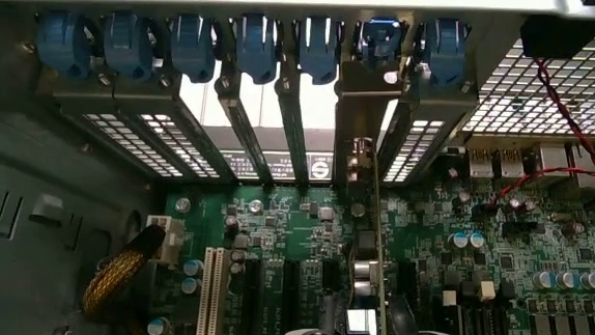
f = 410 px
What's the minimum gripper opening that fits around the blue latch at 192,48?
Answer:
0.012m
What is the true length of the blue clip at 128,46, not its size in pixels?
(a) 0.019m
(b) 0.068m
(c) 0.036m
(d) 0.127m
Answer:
(a)
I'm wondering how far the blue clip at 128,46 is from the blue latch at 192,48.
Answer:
0.020m
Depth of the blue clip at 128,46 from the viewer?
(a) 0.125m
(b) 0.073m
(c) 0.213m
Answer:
(a)
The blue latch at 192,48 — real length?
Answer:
0.021m
